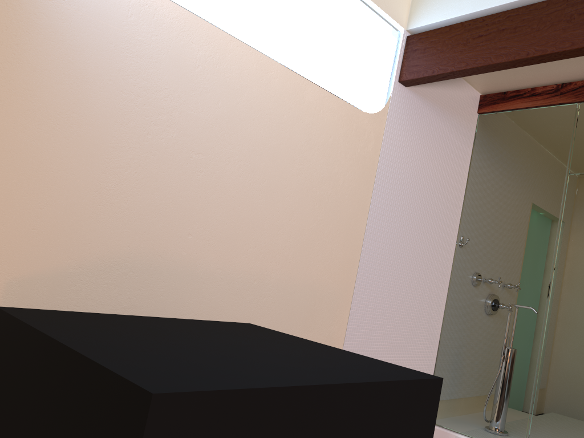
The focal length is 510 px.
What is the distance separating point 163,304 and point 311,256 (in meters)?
0.85

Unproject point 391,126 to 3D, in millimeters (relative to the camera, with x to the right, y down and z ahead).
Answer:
(588, -667, 2985)

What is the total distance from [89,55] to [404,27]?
2.00 m

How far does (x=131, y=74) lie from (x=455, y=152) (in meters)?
2.41

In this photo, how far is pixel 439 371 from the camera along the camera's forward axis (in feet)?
11.6

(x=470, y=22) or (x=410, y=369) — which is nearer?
(x=410, y=369)

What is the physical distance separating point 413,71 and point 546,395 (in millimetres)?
2097

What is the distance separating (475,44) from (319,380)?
233cm

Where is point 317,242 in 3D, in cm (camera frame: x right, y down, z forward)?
(13, 1, 260)

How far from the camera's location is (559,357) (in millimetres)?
3031

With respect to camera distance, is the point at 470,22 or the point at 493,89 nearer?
the point at 470,22

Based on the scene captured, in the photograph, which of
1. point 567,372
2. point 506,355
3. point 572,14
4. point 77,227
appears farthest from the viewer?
point 506,355

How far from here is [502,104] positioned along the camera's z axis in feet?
11.8

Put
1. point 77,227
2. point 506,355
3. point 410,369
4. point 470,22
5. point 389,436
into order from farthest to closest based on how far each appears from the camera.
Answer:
point 506,355, point 470,22, point 77,227, point 410,369, point 389,436

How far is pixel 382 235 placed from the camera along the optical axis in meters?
2.99

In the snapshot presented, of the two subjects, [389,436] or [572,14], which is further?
[572,14]

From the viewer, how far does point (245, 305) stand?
2.30m

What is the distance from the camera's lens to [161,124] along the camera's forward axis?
1.94 metres

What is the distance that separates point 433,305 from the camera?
348 cm

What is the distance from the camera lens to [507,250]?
3363 mm

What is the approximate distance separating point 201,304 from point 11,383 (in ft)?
3.40

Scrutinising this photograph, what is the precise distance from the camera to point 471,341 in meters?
3.42

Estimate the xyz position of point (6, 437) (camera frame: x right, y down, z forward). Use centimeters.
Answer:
(-61, 42, 108)
